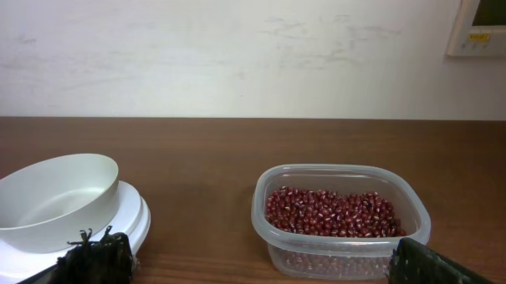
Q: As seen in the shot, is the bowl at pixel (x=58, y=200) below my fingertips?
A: no
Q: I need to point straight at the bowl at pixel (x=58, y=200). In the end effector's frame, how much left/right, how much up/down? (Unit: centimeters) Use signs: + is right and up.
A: [-24.1, -11.1]
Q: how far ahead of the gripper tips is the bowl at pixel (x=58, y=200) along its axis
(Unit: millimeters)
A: 186
